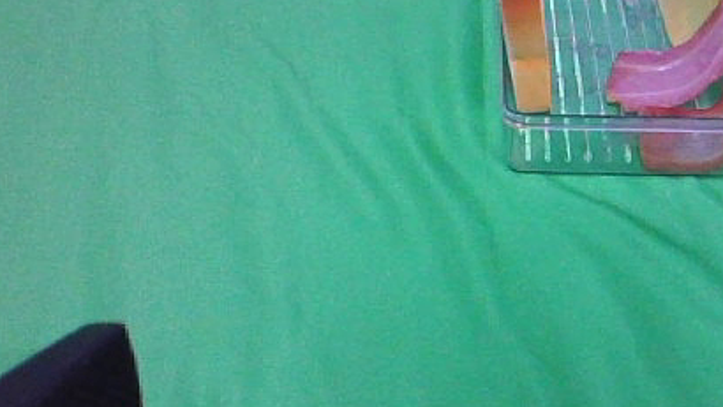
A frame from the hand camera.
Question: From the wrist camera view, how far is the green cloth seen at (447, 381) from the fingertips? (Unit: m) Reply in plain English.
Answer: The gap between the jaw tips and the green cloth seen at (447, 381) is about 0.273 meters.

